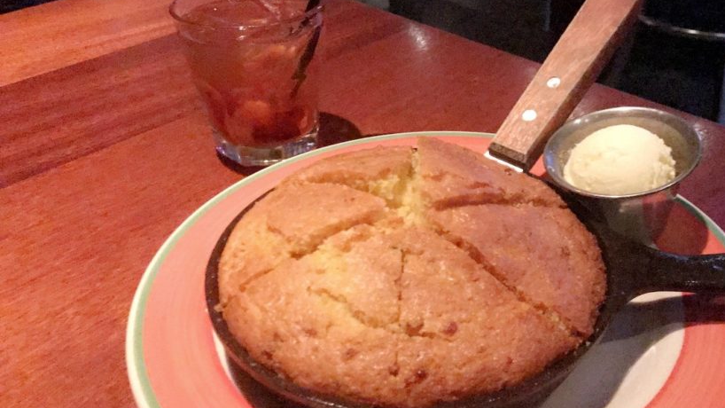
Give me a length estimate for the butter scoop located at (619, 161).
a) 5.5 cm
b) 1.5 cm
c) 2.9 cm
a
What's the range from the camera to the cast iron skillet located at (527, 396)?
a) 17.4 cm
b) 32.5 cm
b
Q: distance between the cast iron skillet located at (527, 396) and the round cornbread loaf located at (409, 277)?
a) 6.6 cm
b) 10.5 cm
a
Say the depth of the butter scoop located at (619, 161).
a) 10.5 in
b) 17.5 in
b
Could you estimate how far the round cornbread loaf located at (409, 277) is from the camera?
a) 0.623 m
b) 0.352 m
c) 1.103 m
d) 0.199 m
b
